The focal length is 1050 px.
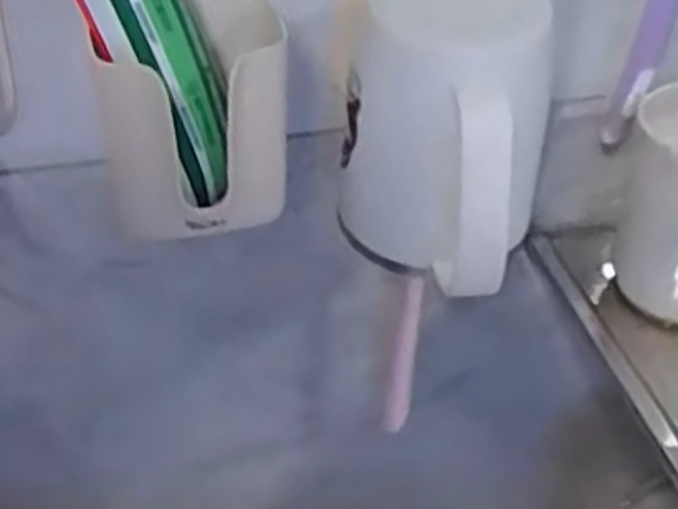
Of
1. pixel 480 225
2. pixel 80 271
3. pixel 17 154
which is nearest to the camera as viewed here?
pixel 480 225

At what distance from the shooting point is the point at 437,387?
0.651 meters

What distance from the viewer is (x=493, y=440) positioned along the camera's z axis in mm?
700

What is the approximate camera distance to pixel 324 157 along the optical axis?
0.519m

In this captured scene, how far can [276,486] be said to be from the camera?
0.665 meters

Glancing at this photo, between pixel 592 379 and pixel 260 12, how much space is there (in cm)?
37.1

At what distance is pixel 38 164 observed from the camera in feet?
1.579

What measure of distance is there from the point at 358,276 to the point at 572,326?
168 millimetres

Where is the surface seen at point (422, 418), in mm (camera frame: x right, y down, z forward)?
(52, 103, 664)

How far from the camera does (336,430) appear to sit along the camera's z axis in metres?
0.646

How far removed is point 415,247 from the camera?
43.9 cm

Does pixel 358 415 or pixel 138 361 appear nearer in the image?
pixel 138 361

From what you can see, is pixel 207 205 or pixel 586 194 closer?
pixel 207 205

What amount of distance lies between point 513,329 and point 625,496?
19.2 cm

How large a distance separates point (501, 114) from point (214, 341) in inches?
9.63

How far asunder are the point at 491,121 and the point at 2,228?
0.251m

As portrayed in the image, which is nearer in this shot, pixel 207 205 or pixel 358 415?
pixel 207 205

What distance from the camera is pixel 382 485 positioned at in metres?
0.693

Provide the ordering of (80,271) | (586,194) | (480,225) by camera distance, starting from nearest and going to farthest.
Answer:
(480,225)
(80,271)
(586,194)

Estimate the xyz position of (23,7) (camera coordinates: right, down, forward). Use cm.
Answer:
(-13.7, -10.8, 44.4)

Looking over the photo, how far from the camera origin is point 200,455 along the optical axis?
2.050 feet

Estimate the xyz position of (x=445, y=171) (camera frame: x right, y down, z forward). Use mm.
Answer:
(41, -33, 411)

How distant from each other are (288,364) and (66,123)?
0.647ft
